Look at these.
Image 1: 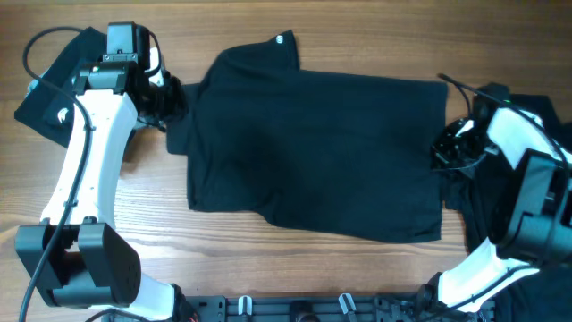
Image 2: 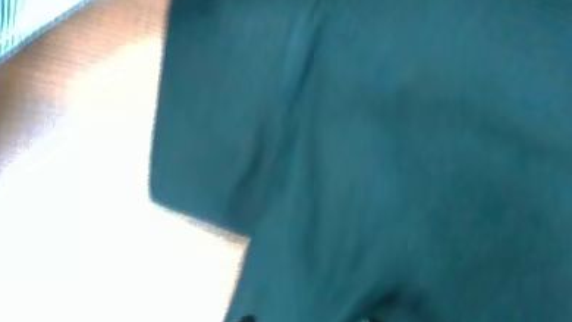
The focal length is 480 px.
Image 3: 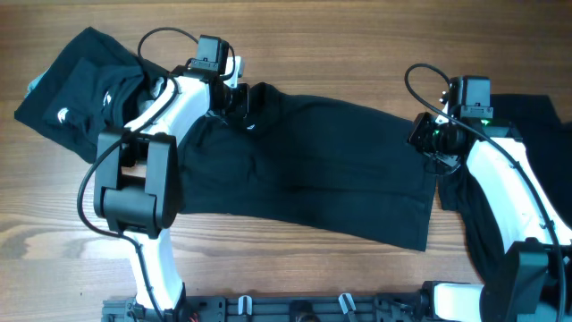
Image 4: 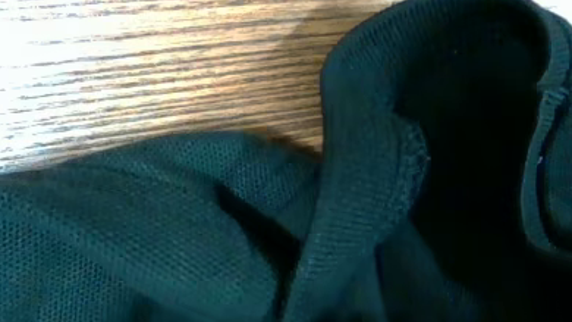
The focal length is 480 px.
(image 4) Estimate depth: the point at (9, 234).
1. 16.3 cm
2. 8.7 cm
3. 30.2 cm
2
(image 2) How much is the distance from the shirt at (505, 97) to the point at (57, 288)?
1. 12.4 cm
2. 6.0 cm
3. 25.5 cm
3
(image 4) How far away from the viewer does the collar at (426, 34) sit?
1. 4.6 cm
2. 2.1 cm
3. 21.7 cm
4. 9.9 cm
4
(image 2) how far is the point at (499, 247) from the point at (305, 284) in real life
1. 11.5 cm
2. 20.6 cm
1
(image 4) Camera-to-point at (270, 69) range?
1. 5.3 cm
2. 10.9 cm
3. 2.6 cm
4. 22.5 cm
2
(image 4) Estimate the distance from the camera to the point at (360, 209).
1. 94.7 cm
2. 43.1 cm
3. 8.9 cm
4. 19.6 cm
3
